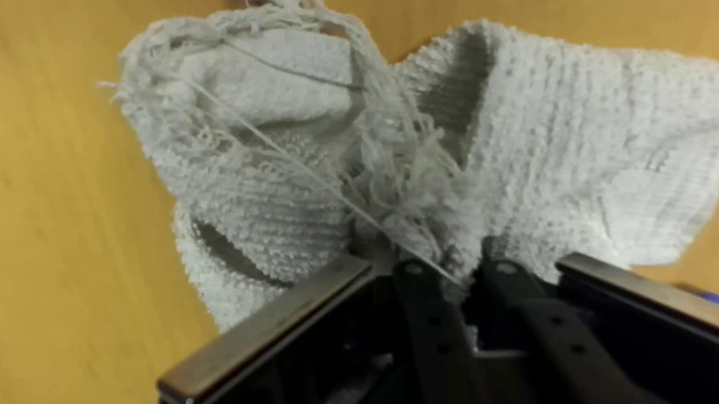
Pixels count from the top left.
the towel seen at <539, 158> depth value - 14.0 cm.
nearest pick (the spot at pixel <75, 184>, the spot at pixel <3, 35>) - The spot at pixel <3, 35>.
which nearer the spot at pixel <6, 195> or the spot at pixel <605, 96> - The spot at pixel <605, 96>.
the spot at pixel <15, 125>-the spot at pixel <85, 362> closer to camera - The spot at pixel <15, 125>.
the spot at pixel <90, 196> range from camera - 21.1 cm.
